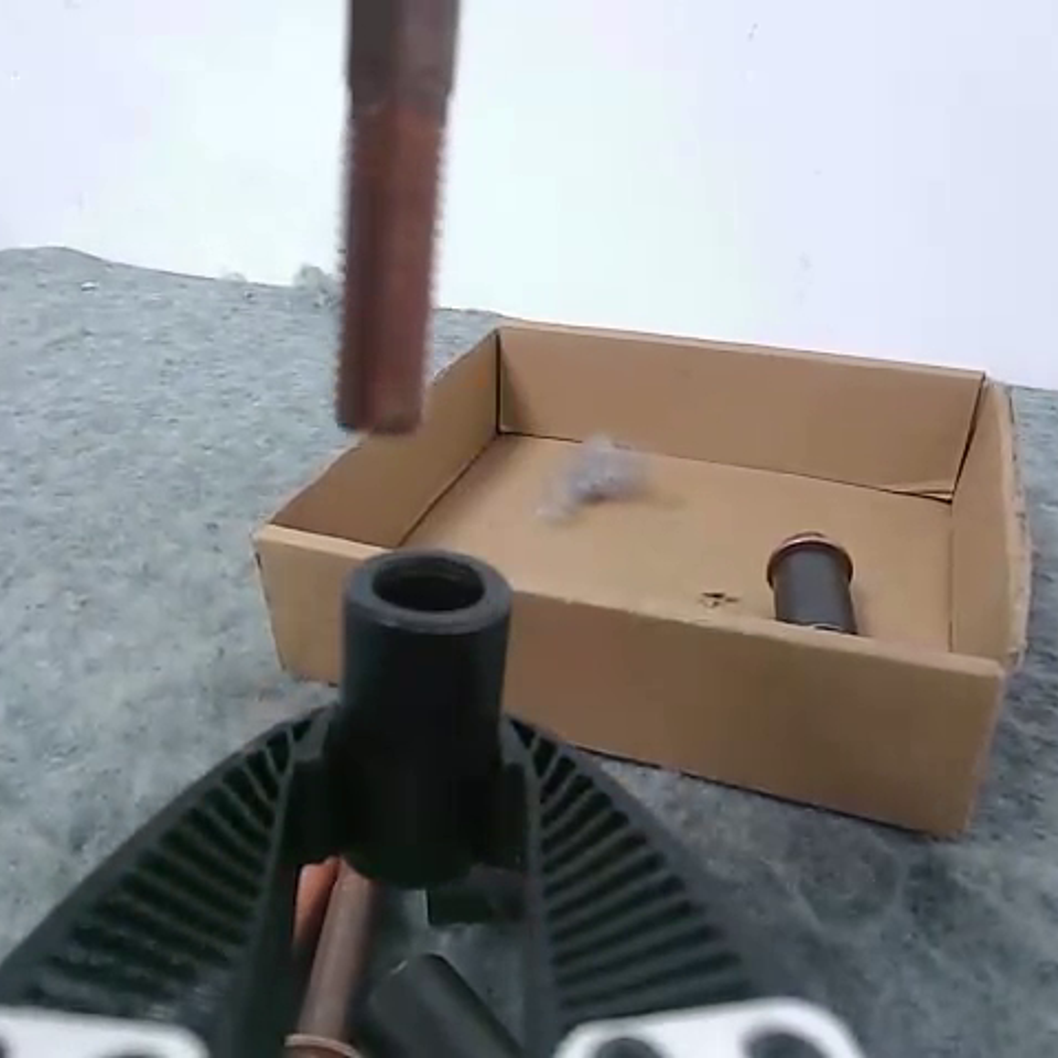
From one end to the other, the sleeve at (424, 695) is roughly 0.039 metres.
To grasp the sleeve at (424, 695), the gripper must open about 0.019 metres.
By my estimate, the sleeve at (424, 695) is 0.107 metres from the camera.
